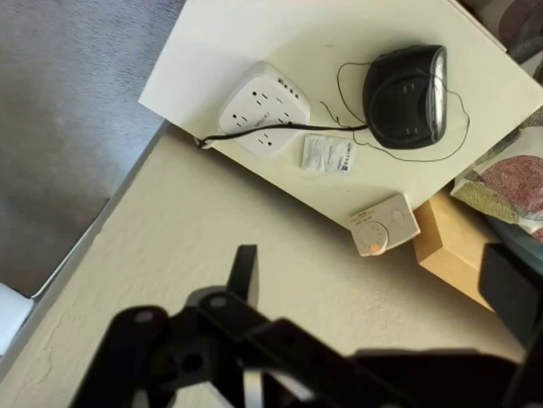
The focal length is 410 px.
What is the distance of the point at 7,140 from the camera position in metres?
1.593

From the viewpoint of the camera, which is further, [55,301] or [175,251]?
[175,251]

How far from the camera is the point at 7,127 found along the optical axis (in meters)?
1.557

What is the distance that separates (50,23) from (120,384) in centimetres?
148.4

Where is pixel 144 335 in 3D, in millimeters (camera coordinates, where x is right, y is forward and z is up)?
(-31, 102, -32)

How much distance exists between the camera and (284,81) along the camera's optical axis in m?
0.554

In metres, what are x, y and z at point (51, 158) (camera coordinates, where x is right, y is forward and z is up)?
(-0.832, 1.628, 0.171)

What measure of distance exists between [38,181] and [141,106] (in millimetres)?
613

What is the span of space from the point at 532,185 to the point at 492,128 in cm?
18.6

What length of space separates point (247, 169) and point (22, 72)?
1108mm

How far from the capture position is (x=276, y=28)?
531 mm

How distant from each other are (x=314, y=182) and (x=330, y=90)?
16.0 centimetres

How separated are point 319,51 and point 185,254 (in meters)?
0.315

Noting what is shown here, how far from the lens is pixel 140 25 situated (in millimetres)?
1267

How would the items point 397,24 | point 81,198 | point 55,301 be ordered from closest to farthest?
1. point 55,301
2. point 397,24
3. point 81,198

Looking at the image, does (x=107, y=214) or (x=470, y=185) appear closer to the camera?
(x=107, y=214)

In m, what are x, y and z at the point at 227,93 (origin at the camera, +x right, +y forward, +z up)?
(-0.062, 0.596, 0.157)

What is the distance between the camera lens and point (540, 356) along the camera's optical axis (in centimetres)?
8.3

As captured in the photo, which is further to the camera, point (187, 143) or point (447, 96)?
point (187, 143)

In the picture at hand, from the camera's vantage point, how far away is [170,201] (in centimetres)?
58.9

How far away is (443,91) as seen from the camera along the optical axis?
516mm

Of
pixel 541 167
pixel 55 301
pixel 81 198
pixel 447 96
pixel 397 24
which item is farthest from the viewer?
pixel 81 198

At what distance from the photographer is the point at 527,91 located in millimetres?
537
